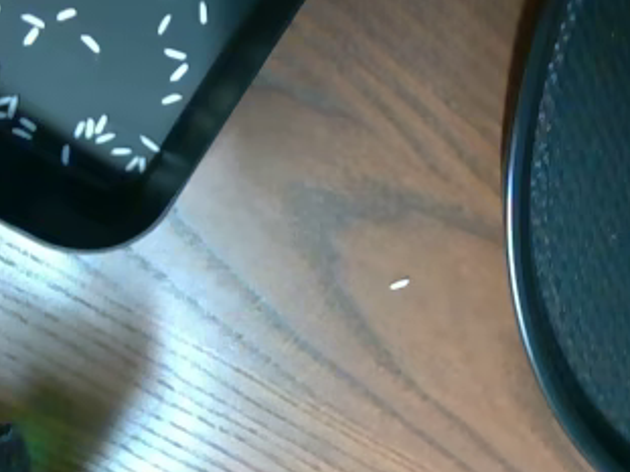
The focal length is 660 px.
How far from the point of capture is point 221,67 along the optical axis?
0.670 ft

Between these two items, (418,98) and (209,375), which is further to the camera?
(209,375)

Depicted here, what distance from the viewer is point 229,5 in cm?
20.0

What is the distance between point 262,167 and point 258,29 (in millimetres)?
45

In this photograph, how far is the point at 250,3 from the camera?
0.657 feet

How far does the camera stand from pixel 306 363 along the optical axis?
247 mm

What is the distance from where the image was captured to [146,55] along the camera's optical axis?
202 millimetres

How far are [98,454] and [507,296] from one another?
165mm

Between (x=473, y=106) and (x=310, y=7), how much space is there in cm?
6.4

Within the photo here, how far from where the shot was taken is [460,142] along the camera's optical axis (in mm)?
226

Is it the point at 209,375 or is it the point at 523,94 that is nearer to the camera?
the point at 523,94

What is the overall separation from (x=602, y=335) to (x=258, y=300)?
0.135 metres

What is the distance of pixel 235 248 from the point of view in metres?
0.230

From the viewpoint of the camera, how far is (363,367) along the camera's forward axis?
0.822 ft

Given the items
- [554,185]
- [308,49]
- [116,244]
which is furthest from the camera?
[554,185]

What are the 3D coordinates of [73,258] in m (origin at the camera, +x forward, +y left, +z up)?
(0.225, 0.081, -0.007)

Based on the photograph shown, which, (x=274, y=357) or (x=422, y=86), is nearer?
(x=422, y=86)

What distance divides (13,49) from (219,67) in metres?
0.061

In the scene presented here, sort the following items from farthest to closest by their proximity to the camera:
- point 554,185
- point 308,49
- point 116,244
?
1. point 554,185
2. point 308,49
3. point 116,244

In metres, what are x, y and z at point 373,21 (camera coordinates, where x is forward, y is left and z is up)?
(0.210, -0.019, 0.069)

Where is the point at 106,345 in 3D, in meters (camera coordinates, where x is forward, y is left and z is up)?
(0.236, 0.073, -0.039)

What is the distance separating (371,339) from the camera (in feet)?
0.810

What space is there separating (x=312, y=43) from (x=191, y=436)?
151 millimetres
